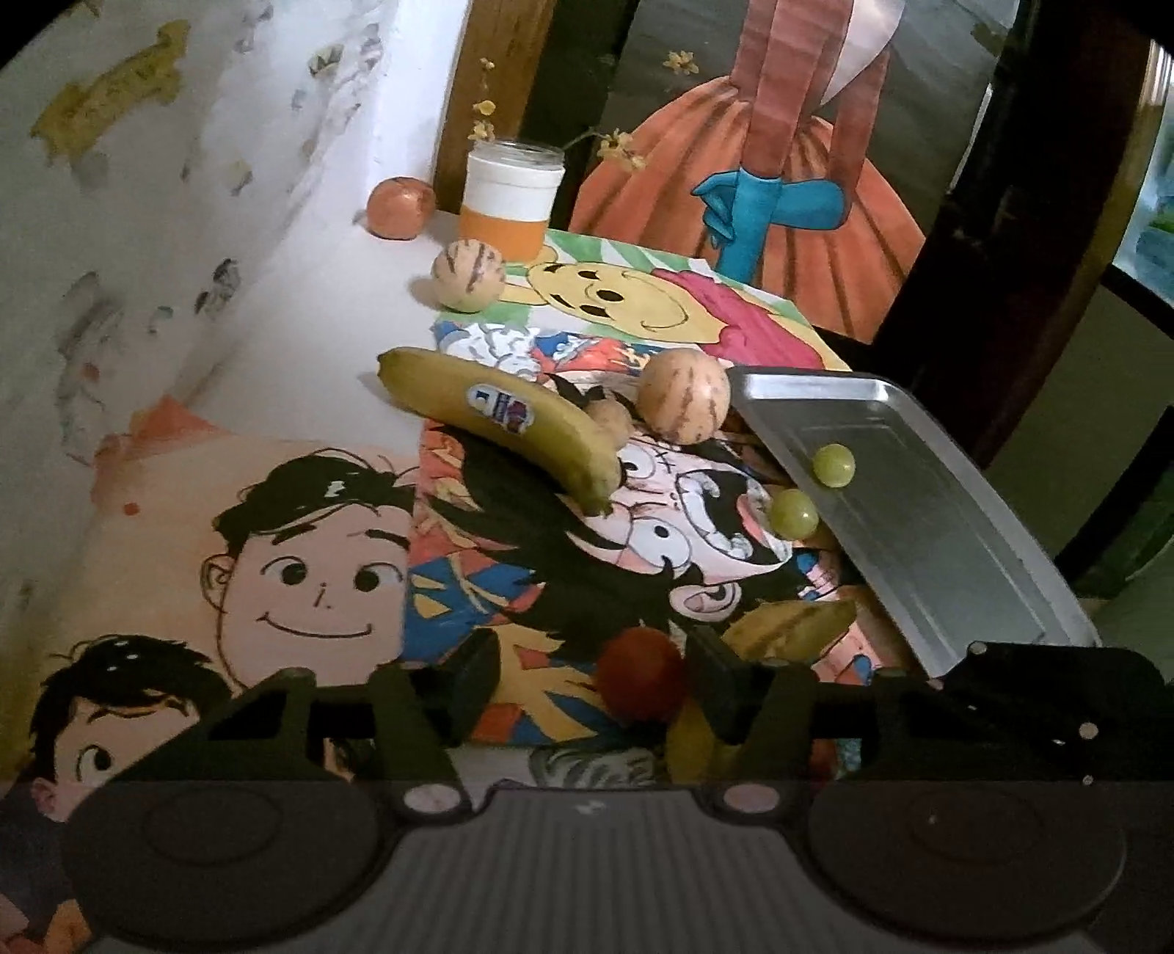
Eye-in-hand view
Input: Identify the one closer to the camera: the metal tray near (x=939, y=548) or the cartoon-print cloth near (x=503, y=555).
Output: The cartoon-print cloth.
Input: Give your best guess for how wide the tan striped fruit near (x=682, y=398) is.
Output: 4.8 centimetres.
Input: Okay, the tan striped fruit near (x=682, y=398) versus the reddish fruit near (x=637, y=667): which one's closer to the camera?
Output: The reddish fruit.
